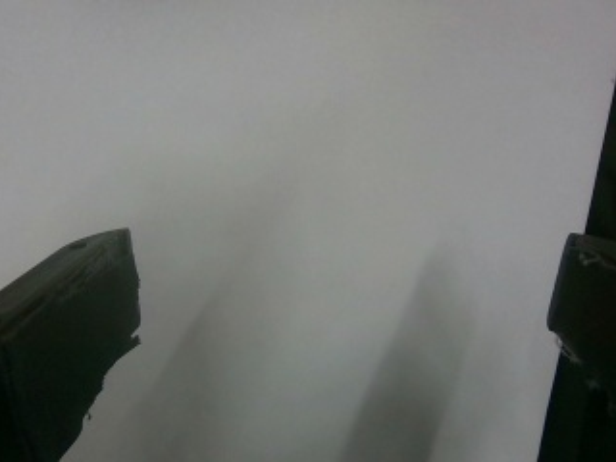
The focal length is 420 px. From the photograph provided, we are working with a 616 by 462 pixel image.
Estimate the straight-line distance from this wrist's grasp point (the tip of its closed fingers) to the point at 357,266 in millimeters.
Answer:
22

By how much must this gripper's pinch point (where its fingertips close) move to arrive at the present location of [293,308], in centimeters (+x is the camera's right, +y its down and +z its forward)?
(-1.3, 1.7, 1.0)

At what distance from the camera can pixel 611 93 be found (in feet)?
0.637

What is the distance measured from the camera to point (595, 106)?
187 mm

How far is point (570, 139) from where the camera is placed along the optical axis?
17.5cm

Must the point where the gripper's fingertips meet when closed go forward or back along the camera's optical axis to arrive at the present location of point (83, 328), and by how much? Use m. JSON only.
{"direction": "back", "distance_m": 0.043}

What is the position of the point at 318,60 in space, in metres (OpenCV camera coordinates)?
(0.004, -0.071, 0.172)

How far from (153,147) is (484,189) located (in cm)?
12.0

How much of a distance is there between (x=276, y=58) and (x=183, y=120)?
0.049 m

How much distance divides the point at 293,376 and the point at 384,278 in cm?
4.2

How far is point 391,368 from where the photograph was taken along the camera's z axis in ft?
0.394

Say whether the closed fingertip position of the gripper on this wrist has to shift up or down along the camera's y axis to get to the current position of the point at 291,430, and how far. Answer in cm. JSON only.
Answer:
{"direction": "down", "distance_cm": 4.6}

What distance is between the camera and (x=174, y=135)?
0.144m

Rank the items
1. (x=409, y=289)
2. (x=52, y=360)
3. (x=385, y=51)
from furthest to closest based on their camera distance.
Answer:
(x=385, y=51) → (x=409, y=289) → (x=52, y=360)

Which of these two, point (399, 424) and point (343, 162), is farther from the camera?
point (343, 162)

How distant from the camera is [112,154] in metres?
0.136

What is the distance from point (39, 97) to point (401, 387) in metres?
0.152

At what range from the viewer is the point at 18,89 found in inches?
5.59

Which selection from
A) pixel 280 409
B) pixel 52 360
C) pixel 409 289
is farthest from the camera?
pixel 409 289

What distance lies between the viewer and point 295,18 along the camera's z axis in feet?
0.597

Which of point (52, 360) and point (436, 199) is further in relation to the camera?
point (436, 199)

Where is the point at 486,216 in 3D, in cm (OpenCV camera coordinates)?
(6.4, -0.5, 15.0)

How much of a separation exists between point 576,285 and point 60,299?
8.5 centimetres

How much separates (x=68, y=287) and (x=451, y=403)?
4.05 inches

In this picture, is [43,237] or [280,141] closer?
[43,237]

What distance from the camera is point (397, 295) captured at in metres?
0.130

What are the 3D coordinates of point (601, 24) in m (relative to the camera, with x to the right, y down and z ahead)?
(0.154, -0.109, 0.218)
